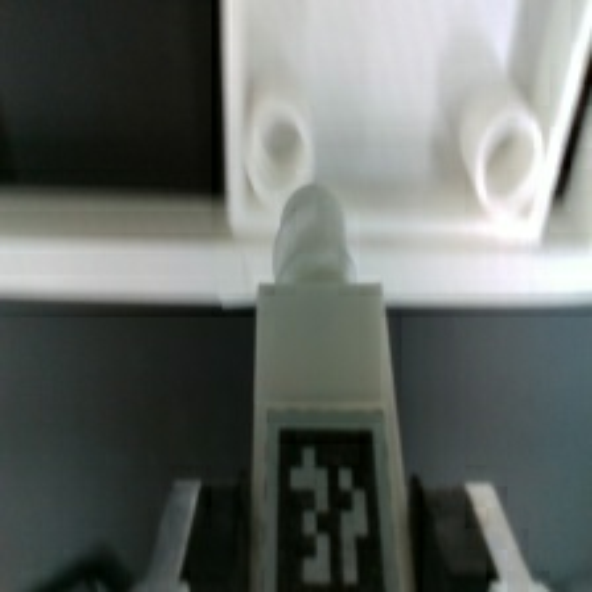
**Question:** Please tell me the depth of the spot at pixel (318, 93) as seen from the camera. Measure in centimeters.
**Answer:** 22.1 cm, roughly.

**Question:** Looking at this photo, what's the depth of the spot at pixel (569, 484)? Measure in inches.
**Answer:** 13.1 in, roughly.

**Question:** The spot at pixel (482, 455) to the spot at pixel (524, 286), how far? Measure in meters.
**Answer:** Looks like 0.114 m.

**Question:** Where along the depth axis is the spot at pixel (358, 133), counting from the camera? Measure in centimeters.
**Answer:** About 22.8 cm from the camera.

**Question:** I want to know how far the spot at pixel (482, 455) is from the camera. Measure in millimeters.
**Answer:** About 321 mm from the camera.

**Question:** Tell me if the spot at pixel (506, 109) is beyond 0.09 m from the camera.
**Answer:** Yep.

